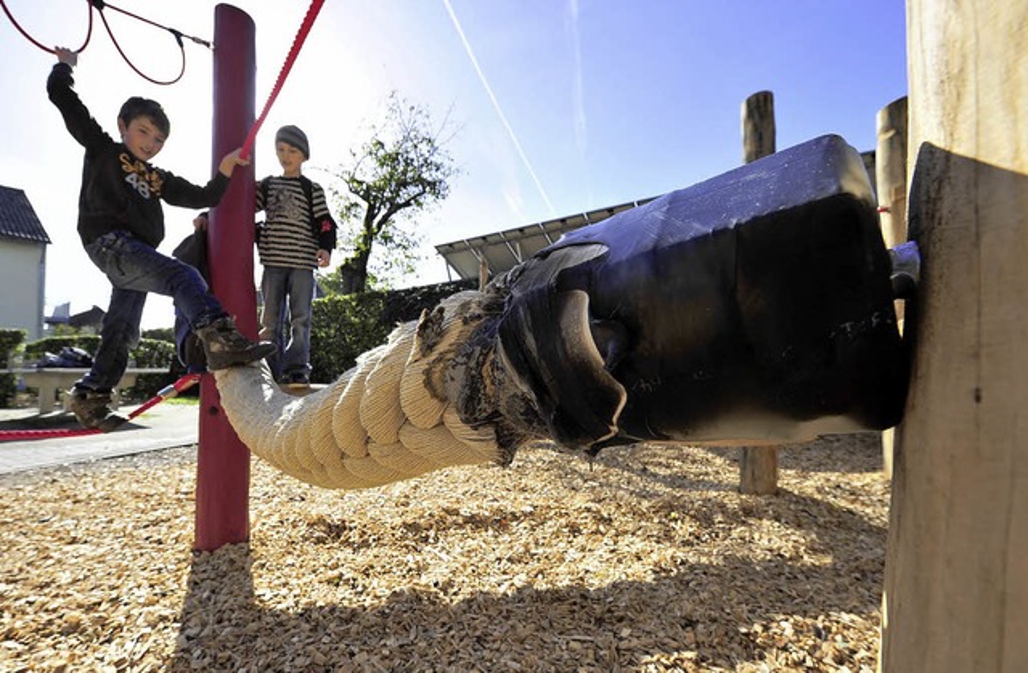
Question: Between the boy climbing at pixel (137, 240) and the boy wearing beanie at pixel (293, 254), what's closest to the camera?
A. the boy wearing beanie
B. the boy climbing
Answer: B.

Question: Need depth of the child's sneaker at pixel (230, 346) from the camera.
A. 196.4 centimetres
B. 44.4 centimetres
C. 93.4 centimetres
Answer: A.

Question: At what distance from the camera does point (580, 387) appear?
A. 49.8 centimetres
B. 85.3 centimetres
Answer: B.

